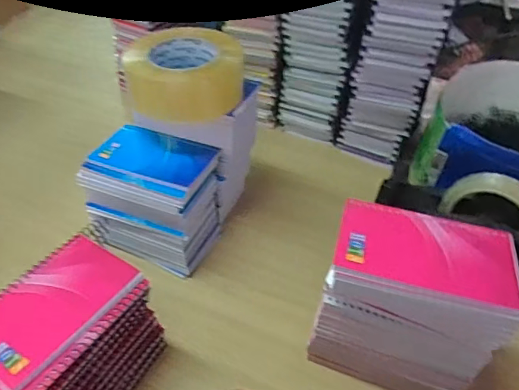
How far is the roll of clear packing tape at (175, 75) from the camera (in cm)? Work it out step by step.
Opposite edges: (122, 70), (243, 70)
Physical size ≈ 13.4 cm
Apparent size = 243 − 122 = 121 px
Focal length ≈ 470 px
Depth = focal length × physical size ÷ apparent size = 470 × 13.4 ÷ 121 = 52.0 cm
